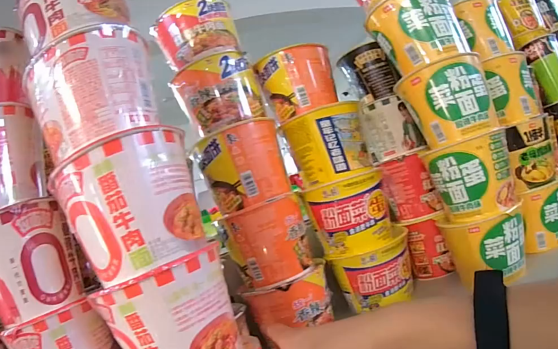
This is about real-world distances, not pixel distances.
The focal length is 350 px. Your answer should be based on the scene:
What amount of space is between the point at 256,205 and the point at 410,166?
277mm

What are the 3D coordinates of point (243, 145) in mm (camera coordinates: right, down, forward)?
(-48, -39, 468)

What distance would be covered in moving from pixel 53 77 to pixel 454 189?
47.9 cm

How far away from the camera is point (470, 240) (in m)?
0.42

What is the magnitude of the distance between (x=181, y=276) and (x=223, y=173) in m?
0.22

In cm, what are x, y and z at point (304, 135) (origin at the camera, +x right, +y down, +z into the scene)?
(3.7, -5.9, 51.6)

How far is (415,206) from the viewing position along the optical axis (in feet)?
1.89

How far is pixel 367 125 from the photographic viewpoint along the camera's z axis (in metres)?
0.61

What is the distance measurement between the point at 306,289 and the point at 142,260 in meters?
0.27

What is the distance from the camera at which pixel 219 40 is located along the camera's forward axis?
0.49 metres

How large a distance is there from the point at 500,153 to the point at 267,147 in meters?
0.33

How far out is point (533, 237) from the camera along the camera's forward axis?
1.512 ft

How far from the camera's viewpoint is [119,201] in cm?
23.9

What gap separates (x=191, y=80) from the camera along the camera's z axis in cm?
48.0

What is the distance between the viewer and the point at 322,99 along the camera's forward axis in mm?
530

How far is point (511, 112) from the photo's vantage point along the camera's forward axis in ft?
1.51

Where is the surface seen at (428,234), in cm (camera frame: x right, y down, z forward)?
(25.7, 9.5, 55.2)

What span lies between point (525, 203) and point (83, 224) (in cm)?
61.5
